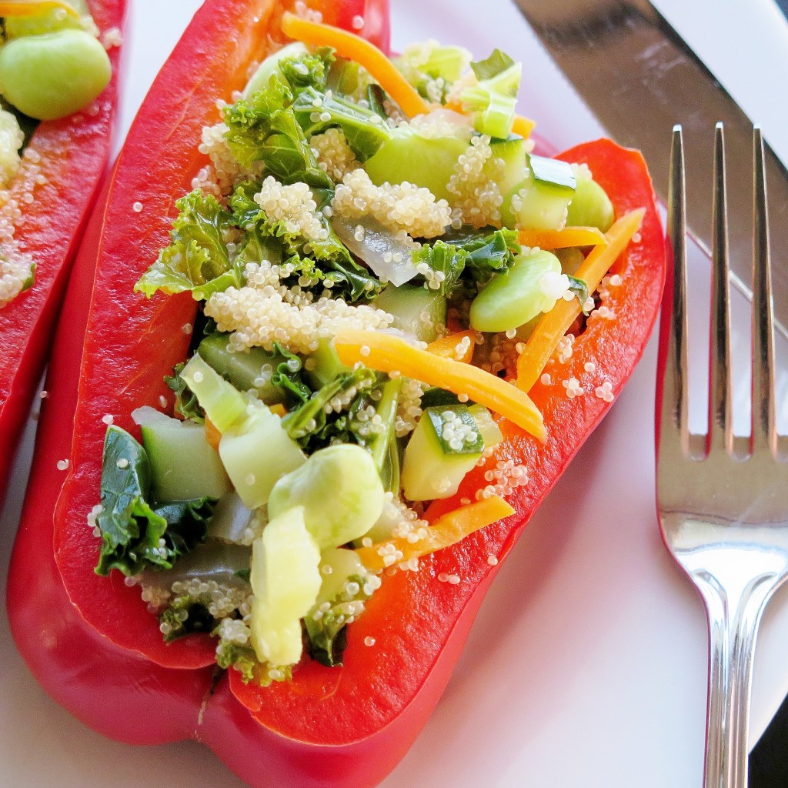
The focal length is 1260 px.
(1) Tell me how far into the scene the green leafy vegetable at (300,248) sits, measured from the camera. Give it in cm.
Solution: 20.9cm
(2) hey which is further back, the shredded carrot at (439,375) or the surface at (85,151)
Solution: the surface at (85,151)
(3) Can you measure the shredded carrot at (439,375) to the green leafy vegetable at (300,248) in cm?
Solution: 3.3cm
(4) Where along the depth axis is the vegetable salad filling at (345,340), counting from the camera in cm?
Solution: 19.5cm
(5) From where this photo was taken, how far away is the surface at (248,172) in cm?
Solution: 22.1cm
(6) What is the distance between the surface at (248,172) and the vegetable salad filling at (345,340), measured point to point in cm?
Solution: 4.4cm
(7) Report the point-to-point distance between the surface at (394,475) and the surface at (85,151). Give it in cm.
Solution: 9.0cm
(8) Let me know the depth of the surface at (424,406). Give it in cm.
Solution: 20.9cm
